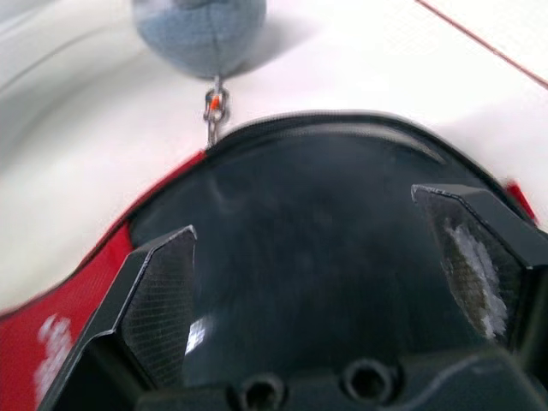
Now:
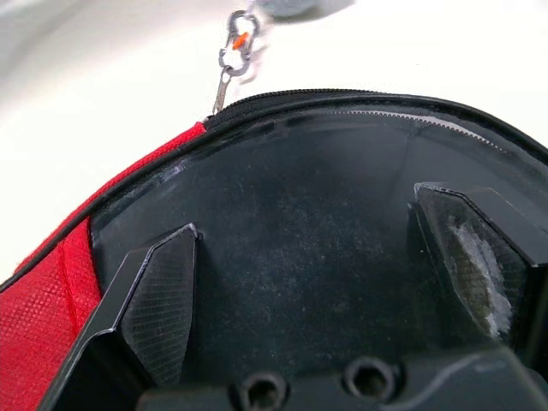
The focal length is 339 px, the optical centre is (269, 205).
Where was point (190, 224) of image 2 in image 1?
on the gripper
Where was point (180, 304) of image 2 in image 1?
on the gripper
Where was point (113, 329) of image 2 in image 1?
on the gripper
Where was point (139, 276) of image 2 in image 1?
on the gripper
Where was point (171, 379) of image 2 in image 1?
on the gripper
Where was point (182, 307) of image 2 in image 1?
on the gripper
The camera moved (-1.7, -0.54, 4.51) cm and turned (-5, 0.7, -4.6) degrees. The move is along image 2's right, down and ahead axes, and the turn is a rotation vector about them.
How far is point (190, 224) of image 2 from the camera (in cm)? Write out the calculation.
In image 1: it moves with the camera, so can't triangulate
Depth ≈ 10.5 cm
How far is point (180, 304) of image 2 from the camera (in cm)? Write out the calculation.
In image 1: it moves with the camera, so can't triangulate
Depth ≈ 8.4 cm
